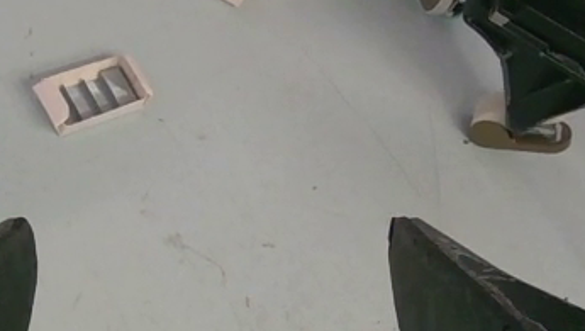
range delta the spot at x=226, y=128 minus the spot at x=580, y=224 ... -94 millimetres
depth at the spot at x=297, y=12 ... 521 millimetres
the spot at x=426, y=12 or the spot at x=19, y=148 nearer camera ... The spot at x=19, y=148
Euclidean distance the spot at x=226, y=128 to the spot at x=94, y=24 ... 104 millimetres
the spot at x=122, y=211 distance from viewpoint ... 396 millimetres
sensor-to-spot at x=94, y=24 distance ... 441 millimetres
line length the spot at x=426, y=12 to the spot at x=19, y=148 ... 336 millimetres
